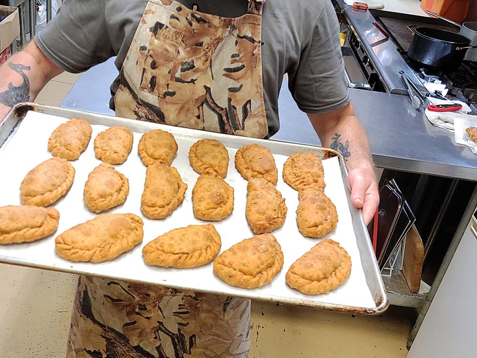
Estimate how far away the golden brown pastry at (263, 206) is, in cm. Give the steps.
Edges: (261, 178), (261, 234)
Real size across the view: about 13.3 cm
Apparent size = 234 - 178 = 56 px
Focal length: about 510 px
Depth = focal length * real size / apparent size = 510 * 13.3 / 56 = 121.1 cm
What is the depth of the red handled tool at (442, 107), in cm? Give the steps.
Edges: (427, 108), (462, 107)
Real size across the view: about 14.9 cm
Apparent size = sqrt((462 - 427)^2 + (108 - 107)^2) = 35 px
Depth = focal length * real size / apparent size = 510 * 14.9 / 35 = 217.1 cm
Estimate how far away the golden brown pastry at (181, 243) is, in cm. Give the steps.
Edges: (143, 258), (221, 240)
Real size across the view: about 16.6 cm
Apparent size = sqrt((221 - 143)^2 + (258 - 240)^2) = 80 px
Depth = focal length * real size / apparent size = 510 * 16.6 / 80 = 105.8 cm
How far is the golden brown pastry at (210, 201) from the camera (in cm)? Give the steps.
Edges: (212, 175), (212, 222)
Real size across the view: about 11.2 cm
Apparent size = 222 - 175 = 47 px
Depth = focal length * real size / apparent size = 510 * 11.2 / 47 = 121.5 cm
